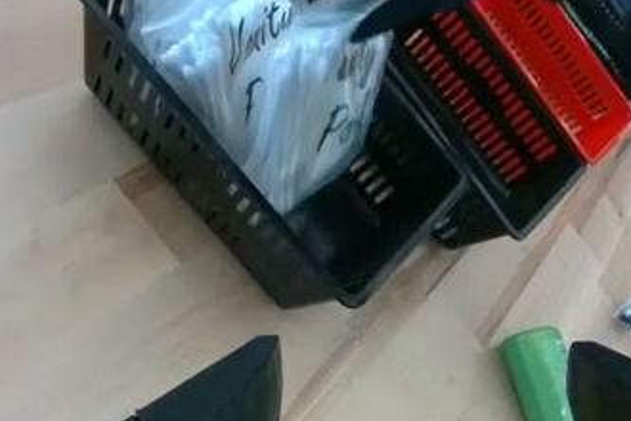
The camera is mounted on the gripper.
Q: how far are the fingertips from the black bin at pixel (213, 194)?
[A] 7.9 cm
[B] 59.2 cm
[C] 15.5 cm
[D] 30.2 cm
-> C
